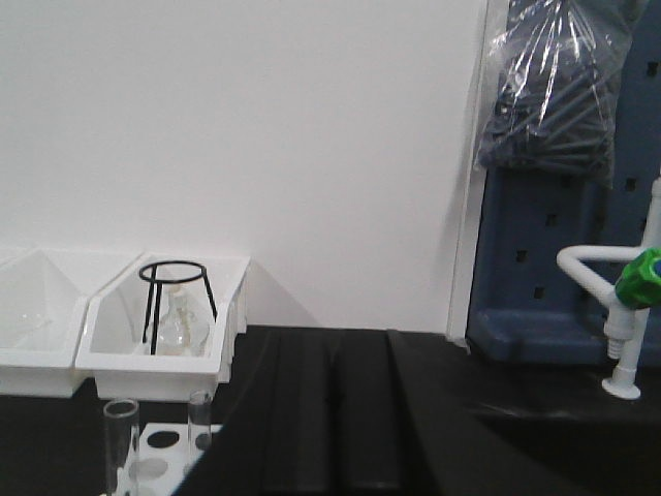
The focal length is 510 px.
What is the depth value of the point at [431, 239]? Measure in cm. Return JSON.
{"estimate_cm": 77.3}
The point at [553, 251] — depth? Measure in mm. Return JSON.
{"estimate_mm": 754}
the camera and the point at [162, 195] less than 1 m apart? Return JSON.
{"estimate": true}
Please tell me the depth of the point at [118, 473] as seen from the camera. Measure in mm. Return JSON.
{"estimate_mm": 286}
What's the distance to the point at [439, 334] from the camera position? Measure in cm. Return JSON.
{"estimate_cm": 80.1}
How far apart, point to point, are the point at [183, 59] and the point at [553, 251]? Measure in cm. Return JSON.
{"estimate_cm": 59.0}
